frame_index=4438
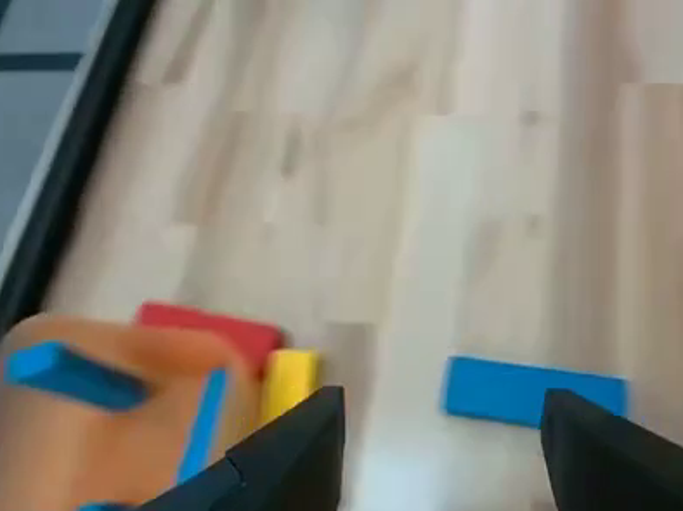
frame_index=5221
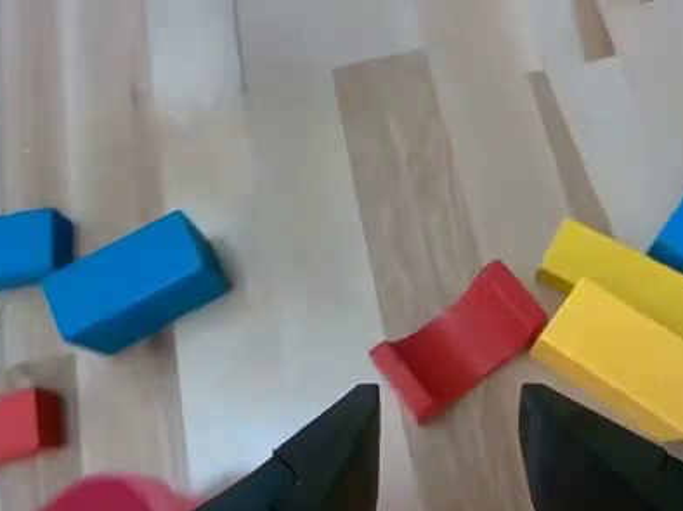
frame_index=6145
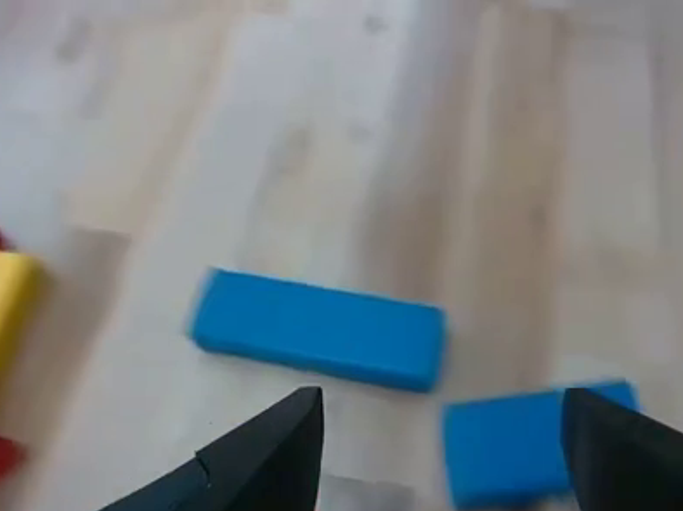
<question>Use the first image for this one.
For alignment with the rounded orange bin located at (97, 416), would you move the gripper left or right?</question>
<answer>That's left.</answer>
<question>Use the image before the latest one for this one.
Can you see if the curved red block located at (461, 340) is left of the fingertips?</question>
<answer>no</answer>
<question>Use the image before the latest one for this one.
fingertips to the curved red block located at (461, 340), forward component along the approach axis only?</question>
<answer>10.5 cm from the fingertips.</answer>
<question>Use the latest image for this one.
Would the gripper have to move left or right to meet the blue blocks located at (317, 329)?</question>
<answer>Going by the photo, left.</answer>
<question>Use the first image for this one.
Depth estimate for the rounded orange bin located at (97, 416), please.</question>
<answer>Approximately 33.3 cm.</answer>
